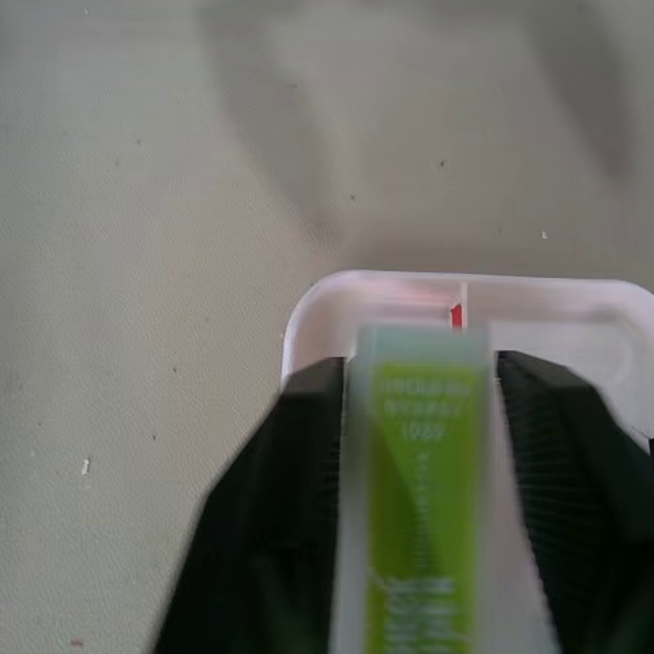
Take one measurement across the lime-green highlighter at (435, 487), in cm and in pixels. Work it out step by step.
Real span ≈ 1.8 cm
Opposite edges: (367, 487), (477, 487)
Apparent span = 477 - 367 = 110 px
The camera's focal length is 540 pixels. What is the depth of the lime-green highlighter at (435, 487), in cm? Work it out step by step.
Distance from the camera = focal length * real span / apparent span = 540 * 1.8 / 110 = 8.8 cm
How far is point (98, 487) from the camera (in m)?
0.12
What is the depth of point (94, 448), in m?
0.12
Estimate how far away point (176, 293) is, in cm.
12.6
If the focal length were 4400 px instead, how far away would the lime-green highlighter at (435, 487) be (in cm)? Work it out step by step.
Distance from the camera = focal length * real span / apparent span = 4400 * 1.8 / 110 = 72.0 cm
